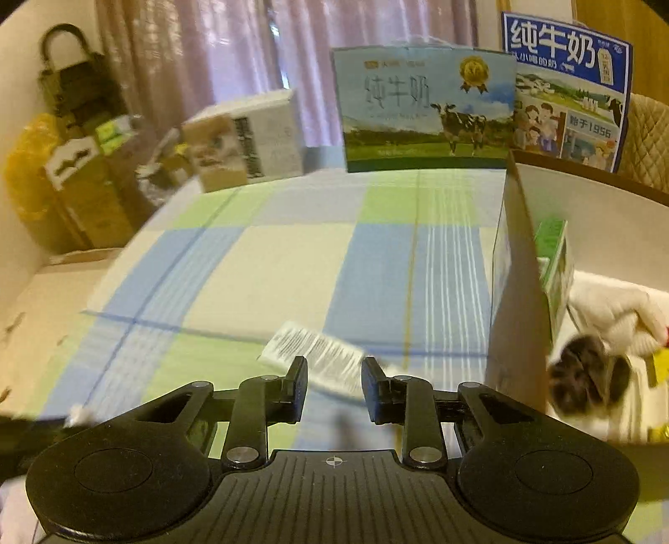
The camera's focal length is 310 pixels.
Looking at this photo, what's the depth of the surface at (422, 229)?
Options: 44 inches | 80 inches | 25 inches | 14 inches
14 inches
Compute the depth of the surface at (179, 280) in camera coordinates.
Options: 7 inches | 13 inches
13 inches
From the camera's point of view, is the surface at (124, 105) more than 100 inches away?
Options: Yes | No
No
please estimate depth for the surface at (472, 242)
Options: 25 inches | 13 inches
13 inches
